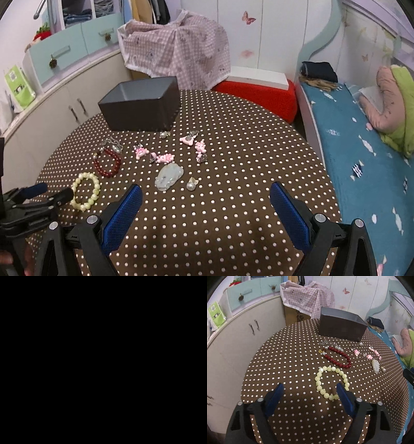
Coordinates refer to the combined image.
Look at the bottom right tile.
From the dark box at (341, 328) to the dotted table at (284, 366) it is 7 in.
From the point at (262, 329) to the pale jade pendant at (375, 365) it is 35 in.
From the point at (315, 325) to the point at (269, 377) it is 9 in.
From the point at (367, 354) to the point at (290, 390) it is 9 in.
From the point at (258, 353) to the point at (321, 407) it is 8 in.
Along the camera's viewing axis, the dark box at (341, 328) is 8 in out.
